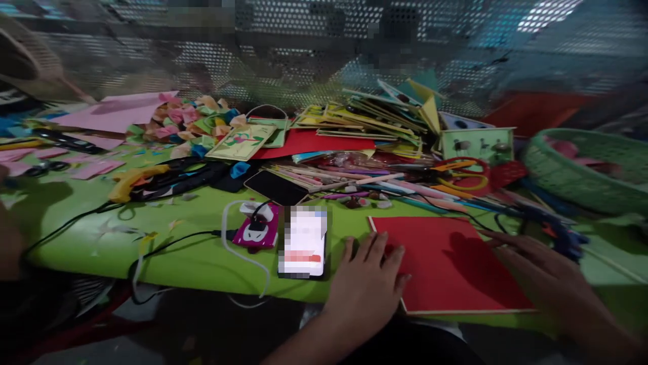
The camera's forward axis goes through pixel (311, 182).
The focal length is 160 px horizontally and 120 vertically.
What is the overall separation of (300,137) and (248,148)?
145 mm

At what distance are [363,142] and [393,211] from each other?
214mm

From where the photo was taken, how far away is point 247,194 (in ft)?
1.175

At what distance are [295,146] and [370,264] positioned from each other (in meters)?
0.353

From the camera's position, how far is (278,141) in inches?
17.67

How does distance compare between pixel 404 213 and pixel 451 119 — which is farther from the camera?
pixel 451 119

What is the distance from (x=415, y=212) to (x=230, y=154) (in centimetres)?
48.1

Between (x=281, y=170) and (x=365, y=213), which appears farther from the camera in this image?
(x=281, y=170)

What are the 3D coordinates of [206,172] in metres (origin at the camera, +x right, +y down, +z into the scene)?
(-0.265, -0.034, 0.405)

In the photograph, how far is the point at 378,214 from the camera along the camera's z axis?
33.7 cm

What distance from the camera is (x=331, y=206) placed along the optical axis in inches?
13.56

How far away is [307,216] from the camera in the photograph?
0.333 meters

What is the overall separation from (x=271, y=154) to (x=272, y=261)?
31.0cm

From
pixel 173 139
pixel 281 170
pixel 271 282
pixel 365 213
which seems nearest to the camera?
pixel 271 282

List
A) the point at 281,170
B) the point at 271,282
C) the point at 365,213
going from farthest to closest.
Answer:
1. the point at 281,170
2. the point at 365,213
3. the point at 271,282

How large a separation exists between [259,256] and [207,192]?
221mm

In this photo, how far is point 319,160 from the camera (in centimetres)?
40.1

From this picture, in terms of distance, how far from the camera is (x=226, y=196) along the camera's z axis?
0.354 m

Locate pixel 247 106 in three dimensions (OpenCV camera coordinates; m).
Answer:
(-0.225, -0.357, 0.567)

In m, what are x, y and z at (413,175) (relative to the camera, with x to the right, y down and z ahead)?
(0.264, -0.024, 0.415)

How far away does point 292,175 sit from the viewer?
40.1 cm

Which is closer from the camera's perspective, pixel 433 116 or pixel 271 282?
pixel 271 282

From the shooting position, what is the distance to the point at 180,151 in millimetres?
429
